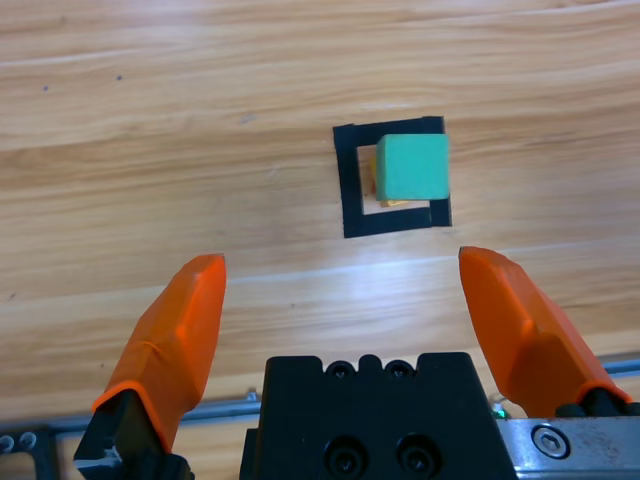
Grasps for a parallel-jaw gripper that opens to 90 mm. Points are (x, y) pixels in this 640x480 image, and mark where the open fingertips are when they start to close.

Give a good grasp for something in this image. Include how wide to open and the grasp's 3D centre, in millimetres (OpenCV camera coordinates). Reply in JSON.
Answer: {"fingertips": [[372, 134], [441, 206]], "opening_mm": 81, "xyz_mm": [72, -59, 320]}

